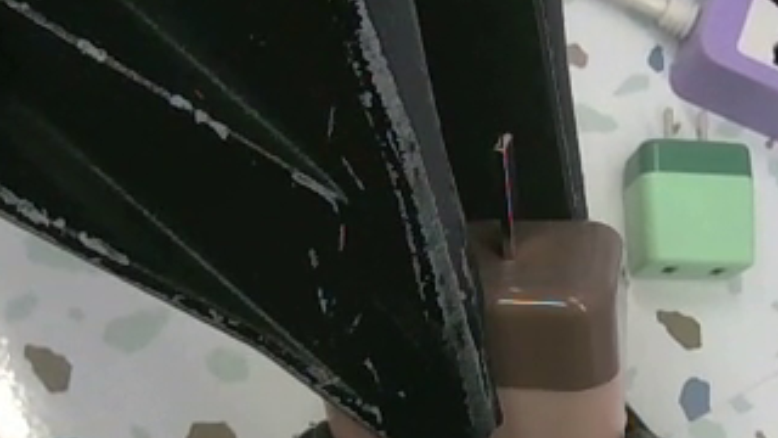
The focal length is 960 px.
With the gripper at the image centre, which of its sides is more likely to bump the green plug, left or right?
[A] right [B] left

A

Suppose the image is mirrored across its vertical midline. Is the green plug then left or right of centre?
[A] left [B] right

A

